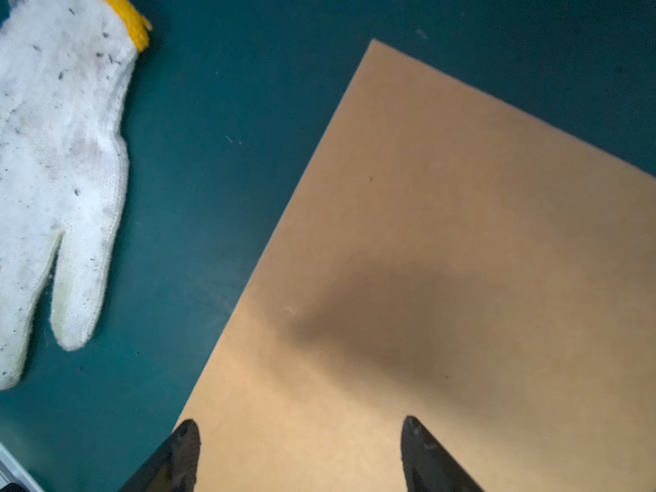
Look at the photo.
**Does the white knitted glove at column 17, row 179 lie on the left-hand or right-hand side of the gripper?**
left

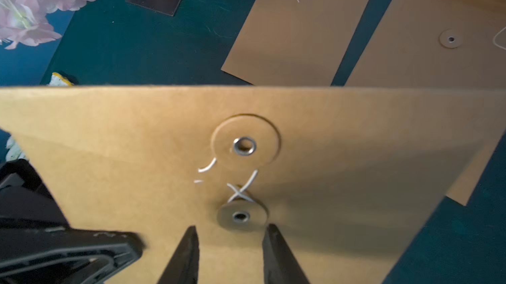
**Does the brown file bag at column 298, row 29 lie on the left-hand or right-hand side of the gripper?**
right

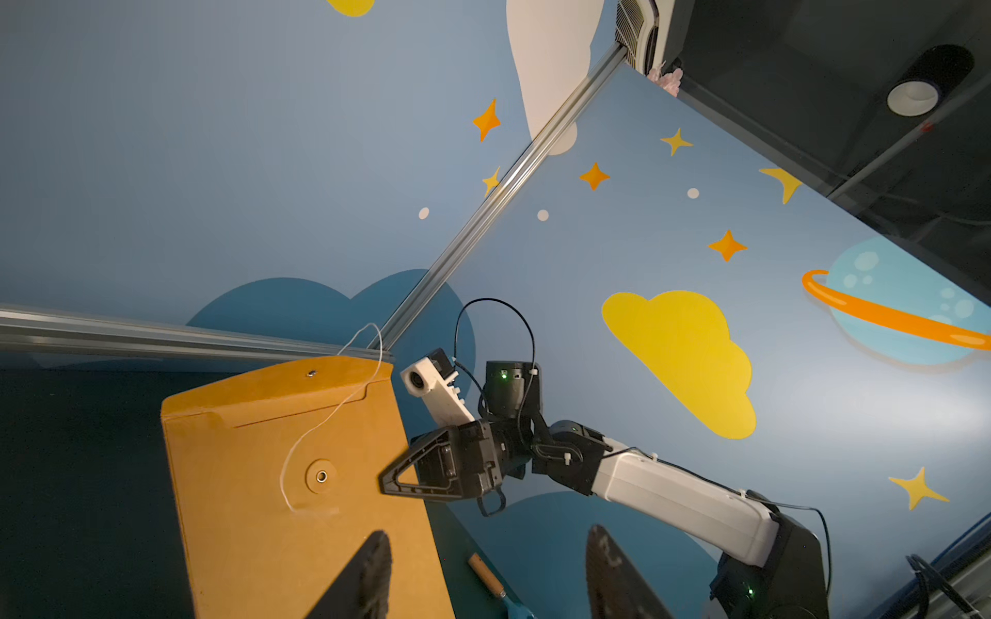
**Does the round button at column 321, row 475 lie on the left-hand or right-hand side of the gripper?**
left

